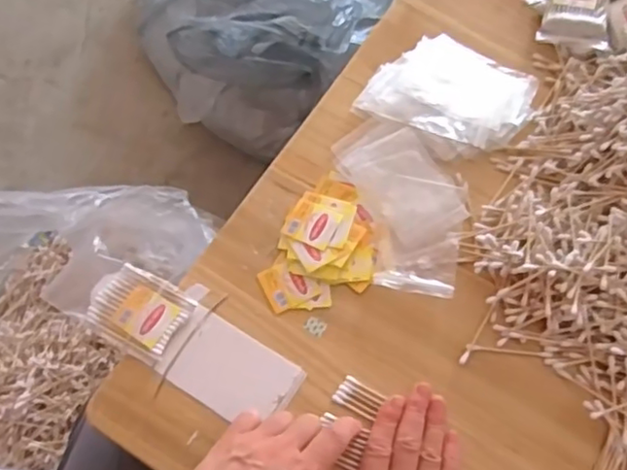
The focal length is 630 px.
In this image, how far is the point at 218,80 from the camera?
1025 mm

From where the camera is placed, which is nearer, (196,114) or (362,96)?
(362,96)

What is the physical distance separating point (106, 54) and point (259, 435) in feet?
3.34

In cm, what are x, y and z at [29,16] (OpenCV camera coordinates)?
(-57.7, -44.5, 127.9)

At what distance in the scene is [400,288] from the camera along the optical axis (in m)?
0.51

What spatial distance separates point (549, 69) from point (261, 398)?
1.359 feet

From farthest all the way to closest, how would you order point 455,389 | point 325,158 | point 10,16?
1. point 10,16
2. point 325,158
3. point 455,389

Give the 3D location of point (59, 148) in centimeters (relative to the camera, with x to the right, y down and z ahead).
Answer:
(-46.2, -15.8, 114.6)

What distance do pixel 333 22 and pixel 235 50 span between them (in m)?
0.16

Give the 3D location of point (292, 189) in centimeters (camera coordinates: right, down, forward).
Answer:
(-1.9, -4.0, 55.3)

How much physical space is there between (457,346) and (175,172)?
0.76 meters

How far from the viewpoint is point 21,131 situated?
1152mm

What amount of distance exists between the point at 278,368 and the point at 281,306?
0.164 feet

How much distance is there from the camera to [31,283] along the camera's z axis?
3.238ft

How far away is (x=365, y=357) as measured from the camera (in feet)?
1.62

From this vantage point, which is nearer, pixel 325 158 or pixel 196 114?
pixel 325 158

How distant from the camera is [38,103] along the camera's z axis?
1.18m

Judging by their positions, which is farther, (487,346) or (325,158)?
(325,158)

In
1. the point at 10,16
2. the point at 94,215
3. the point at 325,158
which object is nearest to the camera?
the point at 325,158

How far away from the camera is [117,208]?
85.6 centimetres

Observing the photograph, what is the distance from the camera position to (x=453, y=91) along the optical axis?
0.57 meters

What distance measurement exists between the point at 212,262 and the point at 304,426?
6.09 inches

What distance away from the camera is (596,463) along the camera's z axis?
468 mm
